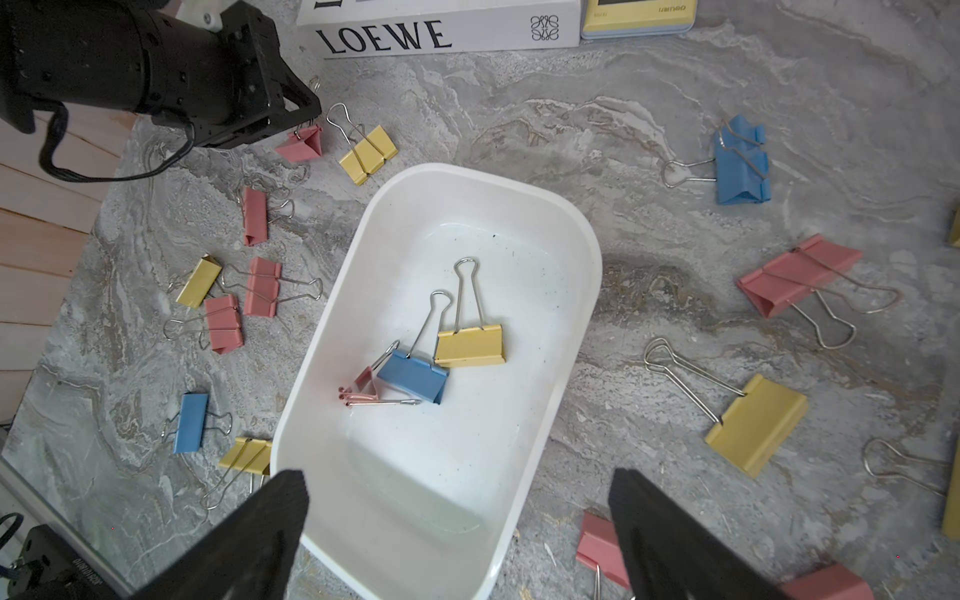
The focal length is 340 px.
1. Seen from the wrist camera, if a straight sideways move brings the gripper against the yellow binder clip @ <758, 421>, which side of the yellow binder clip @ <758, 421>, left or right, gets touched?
left
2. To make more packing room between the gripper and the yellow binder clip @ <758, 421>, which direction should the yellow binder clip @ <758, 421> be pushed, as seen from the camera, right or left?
right
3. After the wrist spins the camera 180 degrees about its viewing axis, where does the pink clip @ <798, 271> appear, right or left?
left
